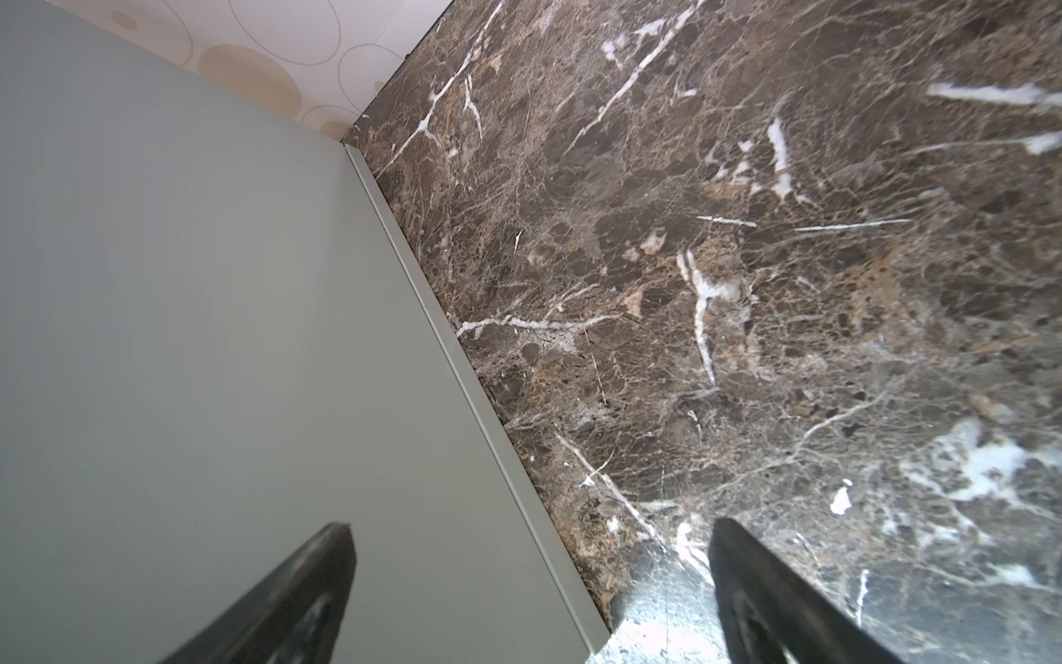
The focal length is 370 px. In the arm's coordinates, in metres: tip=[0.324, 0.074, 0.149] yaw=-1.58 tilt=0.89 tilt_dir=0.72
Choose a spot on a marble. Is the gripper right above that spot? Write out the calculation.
Marble: pixel (728, 208)
Where the gripper would land: (689, 460)
Offset right in the picture ≈ 0.029 m
Offset up in the picture ≈ 0.124 m
Picture right, in the arm's axes = (cos(yaw), sin(yaw)) = (cos(-1.58), sin(-1.58)) = (-0.009, -1.000)
Picture up, in the arm's axes = (-sin(yaw), cos(yaw)) = (1.000, -0.009)
Move = offset right × picture right + offset up × picture up = 0.029 × (-0.009, -1.000) + 0.124 × (1.000, -0.009) = (0.124, -0.030) m
Goal = tip + move = (0.324, 0.074) + (0.124, -0.030) = (0.448, 0.044) m
Distance to move = √(0.124² + (-0.030)²) = 0.128 m
Lined up (within 0.02 m)? 0.128 ≥ 0.02, so no
